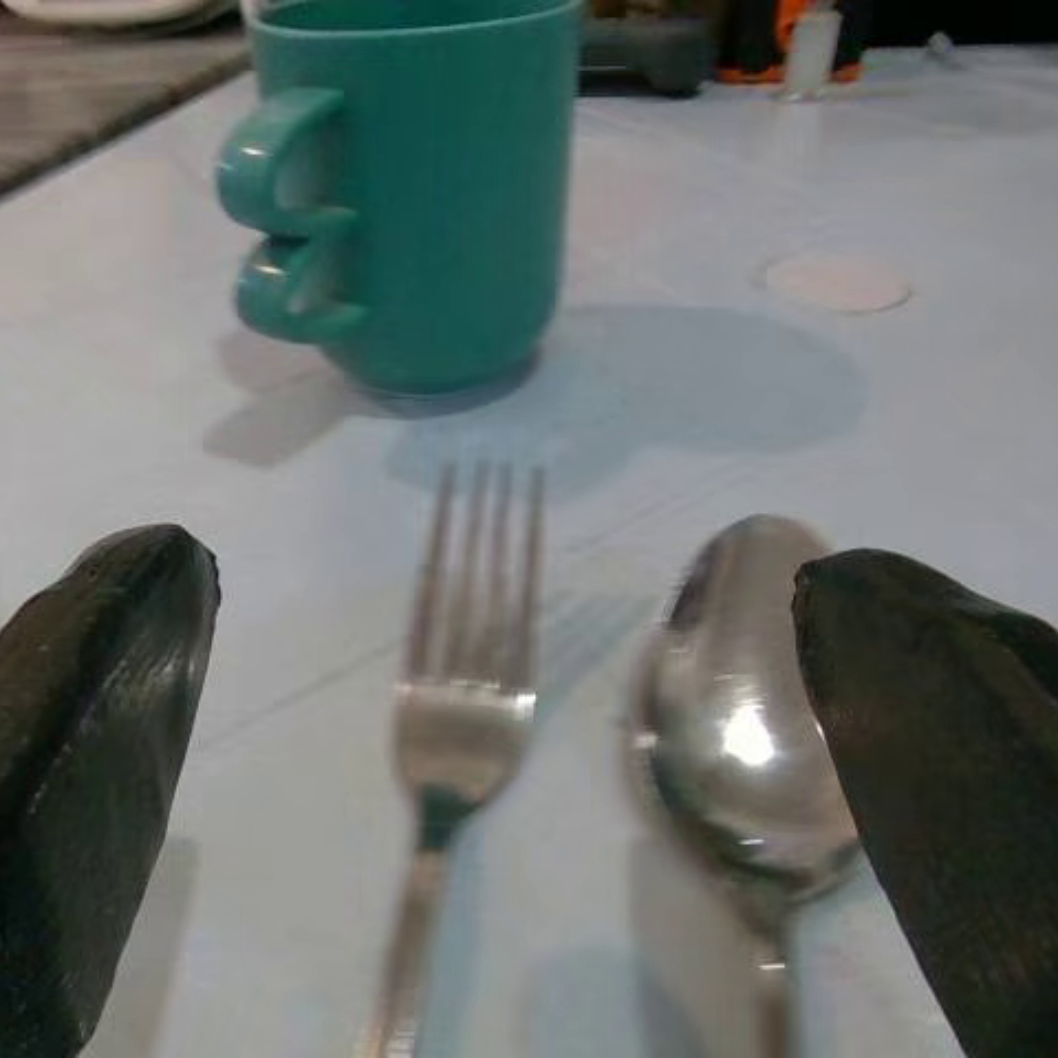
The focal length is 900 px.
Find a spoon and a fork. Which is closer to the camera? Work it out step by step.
Spoon: pixel (726, 737), depth ≈ 12.9 cm
Fork: pixel (466, 695), depth ≈ 15.5 cm
Depths: 12.9 < 15.5
Closer to the camera: spoon
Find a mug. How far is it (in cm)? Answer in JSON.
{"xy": [397, 164], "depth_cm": 18.8}
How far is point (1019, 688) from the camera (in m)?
0.068
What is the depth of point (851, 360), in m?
0.240
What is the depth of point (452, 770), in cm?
14.3
